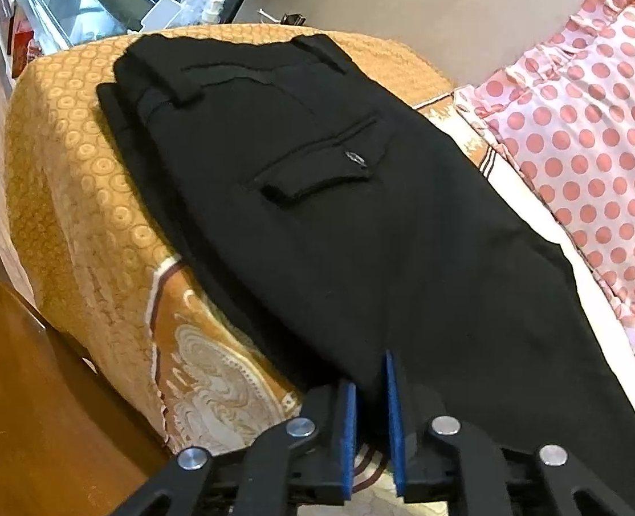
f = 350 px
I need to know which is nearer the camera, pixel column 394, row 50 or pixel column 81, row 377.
pixel column 81, row 377

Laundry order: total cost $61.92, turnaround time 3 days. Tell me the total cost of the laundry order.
The total cost of the laundry order is $61.92.

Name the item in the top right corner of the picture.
pink polka dot fabric

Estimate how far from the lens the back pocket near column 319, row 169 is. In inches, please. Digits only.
5.9

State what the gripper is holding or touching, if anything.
the black pants

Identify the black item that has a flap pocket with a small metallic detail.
It is a folded pair of black pants.

